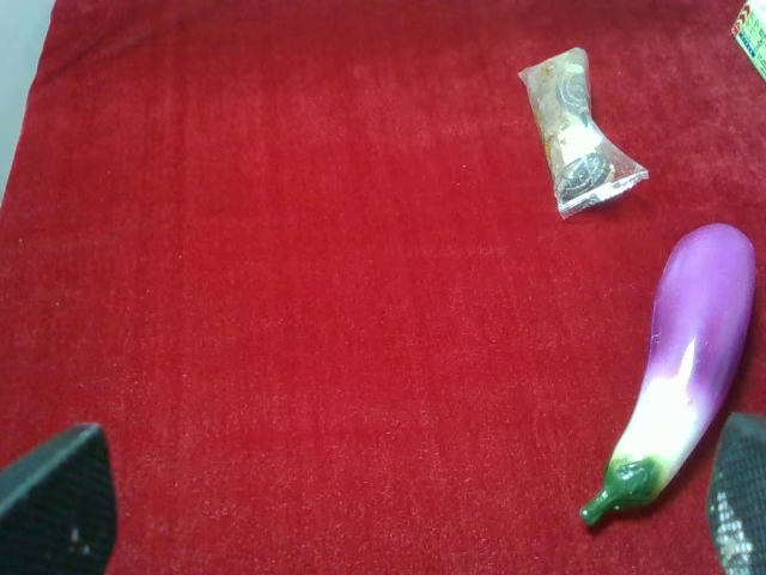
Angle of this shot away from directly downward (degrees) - 33 degrees
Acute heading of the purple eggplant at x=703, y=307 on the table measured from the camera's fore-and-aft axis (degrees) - 24 degrees
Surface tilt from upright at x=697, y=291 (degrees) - 70 degrees
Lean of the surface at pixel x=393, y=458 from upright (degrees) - 90 degrees
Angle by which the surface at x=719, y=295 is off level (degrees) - 6 degrees
